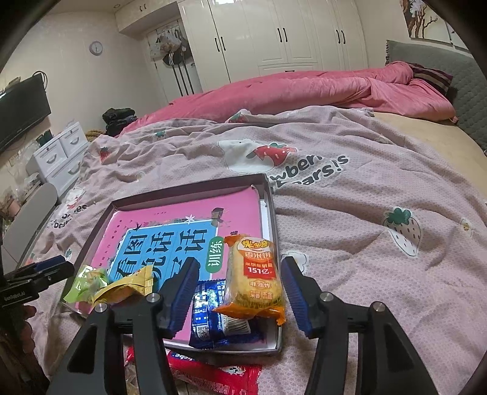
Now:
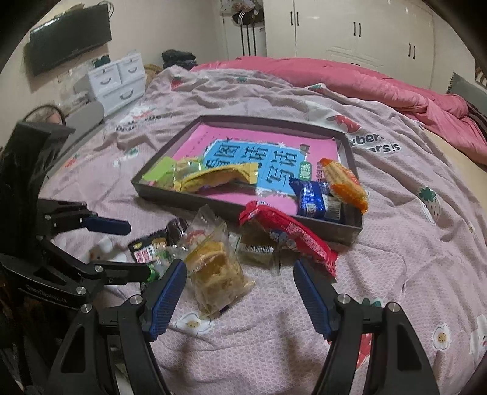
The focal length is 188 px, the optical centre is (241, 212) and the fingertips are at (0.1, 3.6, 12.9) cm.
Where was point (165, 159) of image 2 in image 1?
[83, 269]
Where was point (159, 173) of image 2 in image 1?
[76, 291]
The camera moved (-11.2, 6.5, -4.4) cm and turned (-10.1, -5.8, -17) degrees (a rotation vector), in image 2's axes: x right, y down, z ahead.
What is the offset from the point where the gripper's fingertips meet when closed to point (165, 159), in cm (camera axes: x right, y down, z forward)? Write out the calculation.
In image 1: (83, 269)
Lens distortion: too large to triangulate
Depth: about 28.3 cm
Right of the camera: about -12.5 cm
Down from the camera: about -8.8 cm
Offset = (right, down, depth) - fingertips = (-12.5, -8.8, 28.3) - (0.1, 3.6, 12.9) = (-12.6, -12.4, 15.4) cm
Would closing now pinch that exact spot? no
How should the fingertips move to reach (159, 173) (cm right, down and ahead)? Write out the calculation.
In image 1: (76, 291)
Lens distortion: too large to triangulate
Depth: about 25.2 cm
Right of the camera: about -12.1 cm
Down from the camera: about -5.8 cm
Offset = (right, down, depth) - fingertips = (-12.1, -5.8, 25.2) - (0.1, 3.6, 12.9) = (-12.2, -9.4, 12.3) cm
Would closing now pinch that exact spot? no
